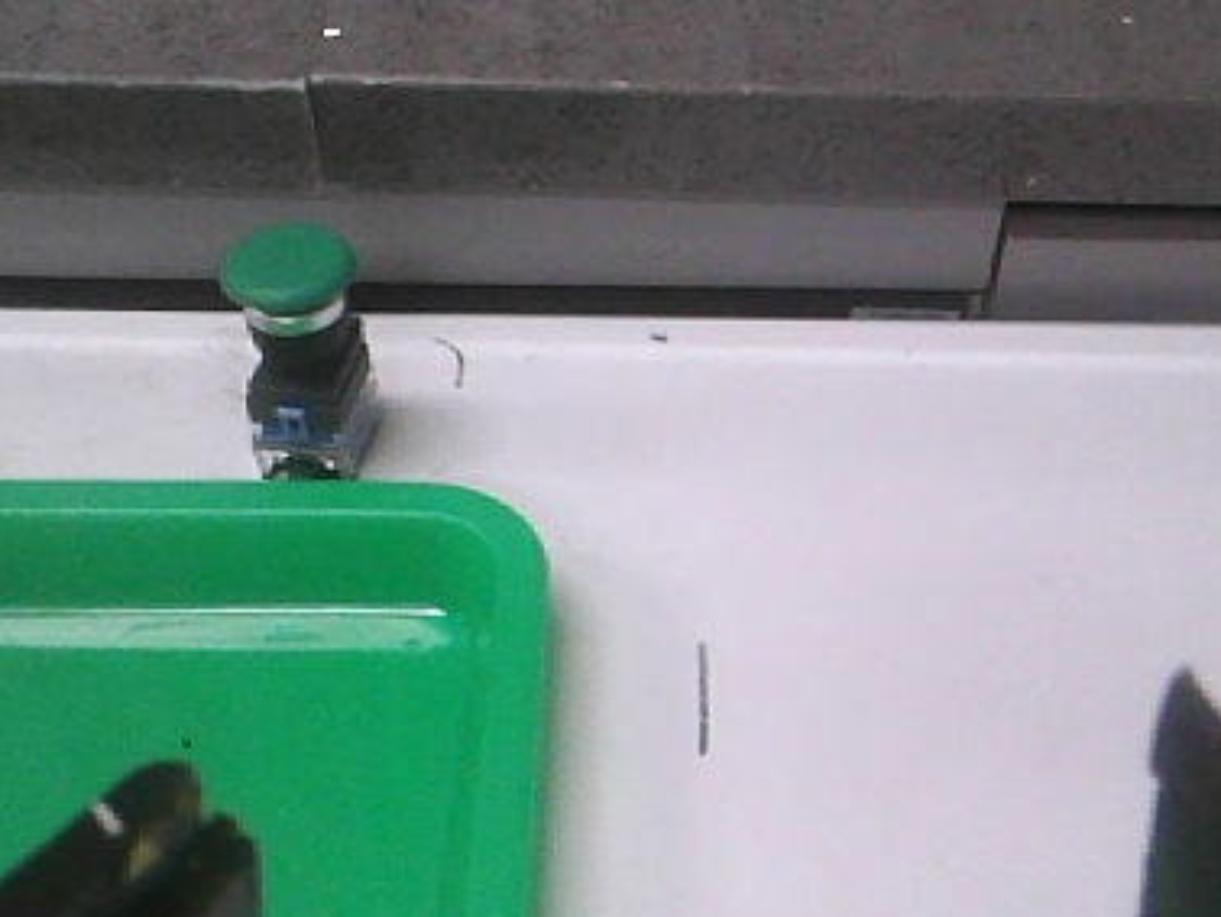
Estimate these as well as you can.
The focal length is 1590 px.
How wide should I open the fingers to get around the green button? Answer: Roughly 37 mm
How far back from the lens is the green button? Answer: Roughly 458 mm
